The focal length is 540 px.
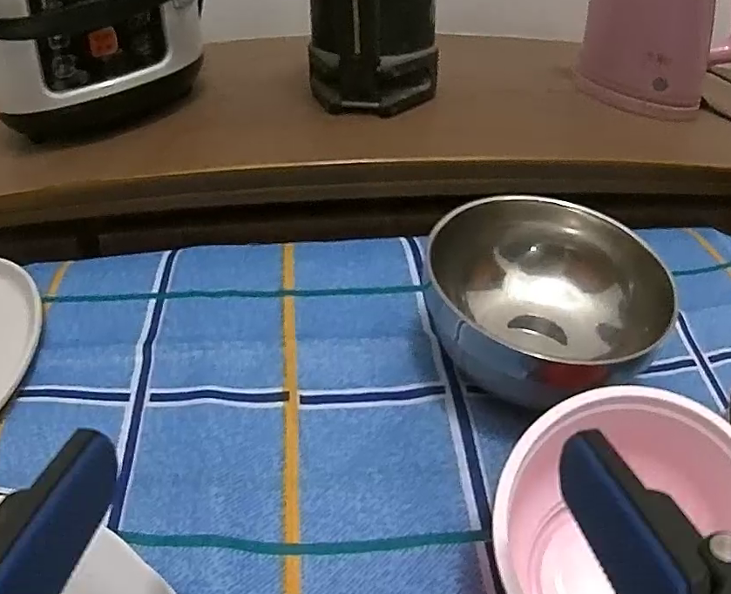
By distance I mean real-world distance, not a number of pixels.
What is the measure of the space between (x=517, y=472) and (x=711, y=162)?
0.370 meters

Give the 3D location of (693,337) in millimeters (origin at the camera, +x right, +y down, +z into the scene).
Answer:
(206, 26, 288)

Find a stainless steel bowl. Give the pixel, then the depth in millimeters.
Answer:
(550, 299), 285 millimeters

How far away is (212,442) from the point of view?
9.22 inches

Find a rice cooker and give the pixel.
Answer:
[85, 14]

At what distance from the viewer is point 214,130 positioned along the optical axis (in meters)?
0.394

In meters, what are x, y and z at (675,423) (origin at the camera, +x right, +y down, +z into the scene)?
(0.125, 0.051, 0.185)

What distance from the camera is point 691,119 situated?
0.455 meters

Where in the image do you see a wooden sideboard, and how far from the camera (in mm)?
(351, 138), 379 mm

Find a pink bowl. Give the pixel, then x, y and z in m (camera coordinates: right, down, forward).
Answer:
(564, 580), at (0.082, 0.114, 0.184)

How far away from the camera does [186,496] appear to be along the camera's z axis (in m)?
0.211

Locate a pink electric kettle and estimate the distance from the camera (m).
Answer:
(659, 2), 0.392 m

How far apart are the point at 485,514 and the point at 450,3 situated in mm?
657

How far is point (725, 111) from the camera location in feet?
1.625

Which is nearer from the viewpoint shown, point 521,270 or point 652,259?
point 652,259

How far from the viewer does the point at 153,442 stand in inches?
9.14

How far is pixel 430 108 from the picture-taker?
1.417 ft

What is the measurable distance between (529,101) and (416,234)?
7.60 inches

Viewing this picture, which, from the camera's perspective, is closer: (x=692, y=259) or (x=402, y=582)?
(x=402, y=582)

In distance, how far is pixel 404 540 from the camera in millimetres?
203

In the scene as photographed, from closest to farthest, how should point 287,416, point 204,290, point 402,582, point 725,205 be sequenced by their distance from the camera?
point 402,582, point 287,416, point 204,290, point 725,205

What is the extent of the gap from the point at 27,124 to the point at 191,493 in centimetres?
35.0
